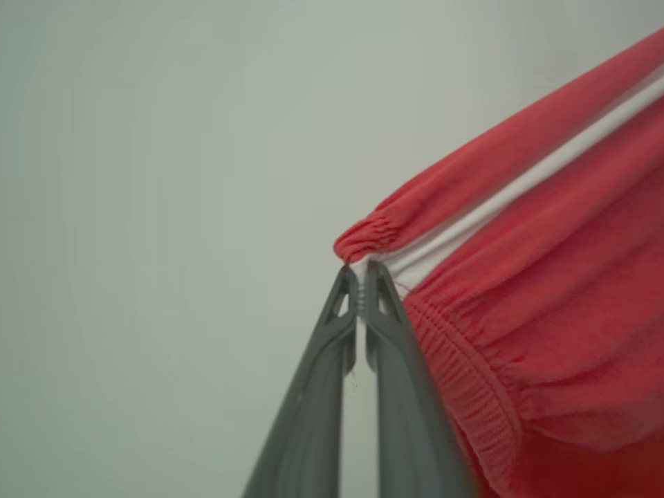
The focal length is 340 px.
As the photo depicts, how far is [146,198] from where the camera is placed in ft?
1.195

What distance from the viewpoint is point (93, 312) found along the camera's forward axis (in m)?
0.374

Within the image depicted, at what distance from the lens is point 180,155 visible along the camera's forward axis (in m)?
0.382

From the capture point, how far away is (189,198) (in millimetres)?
378

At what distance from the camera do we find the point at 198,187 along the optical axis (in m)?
0.381
